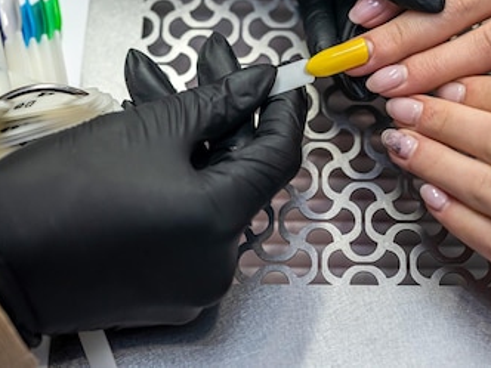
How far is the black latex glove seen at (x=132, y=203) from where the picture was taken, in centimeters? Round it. 43
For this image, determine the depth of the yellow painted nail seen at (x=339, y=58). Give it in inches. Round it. 19
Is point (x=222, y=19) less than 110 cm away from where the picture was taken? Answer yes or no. yes
